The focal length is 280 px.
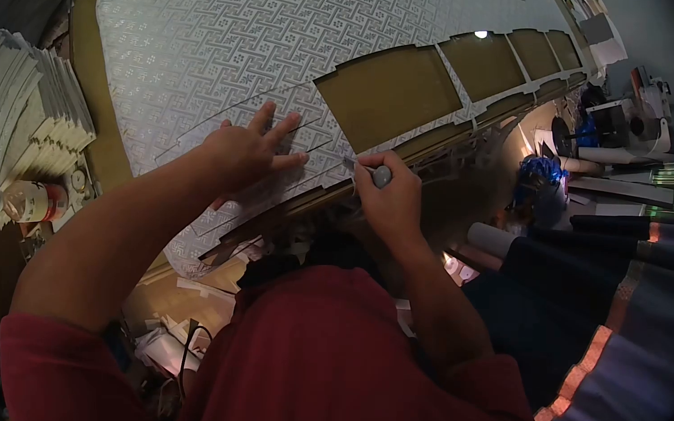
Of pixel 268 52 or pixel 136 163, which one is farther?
pixel 268 52

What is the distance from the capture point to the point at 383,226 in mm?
327

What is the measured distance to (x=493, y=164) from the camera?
149.4 cm

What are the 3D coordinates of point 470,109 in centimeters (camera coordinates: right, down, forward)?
(27.1, -19.6, 47.5)

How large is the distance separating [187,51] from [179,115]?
4.74 inches

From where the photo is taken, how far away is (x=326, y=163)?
0.420 m

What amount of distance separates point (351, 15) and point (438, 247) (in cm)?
136.1

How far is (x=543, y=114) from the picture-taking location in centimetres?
182.0

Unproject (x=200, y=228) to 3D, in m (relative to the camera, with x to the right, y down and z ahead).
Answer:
(-0.208, 0.030, 0.383)

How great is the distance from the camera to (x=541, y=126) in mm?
1810

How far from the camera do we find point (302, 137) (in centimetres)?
40.7

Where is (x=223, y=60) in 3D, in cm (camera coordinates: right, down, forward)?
(-18.1, -24.4, 36.9)

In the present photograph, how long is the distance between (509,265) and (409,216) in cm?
123.9

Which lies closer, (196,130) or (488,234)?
(196,130)

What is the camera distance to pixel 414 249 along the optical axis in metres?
0.326

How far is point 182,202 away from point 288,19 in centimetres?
36.8

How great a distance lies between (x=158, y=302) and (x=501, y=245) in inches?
77.30

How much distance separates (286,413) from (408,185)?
10.72 inches

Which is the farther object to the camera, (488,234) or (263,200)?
(488,234)

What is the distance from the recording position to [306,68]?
1.313ft

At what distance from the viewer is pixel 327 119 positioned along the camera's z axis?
416mm
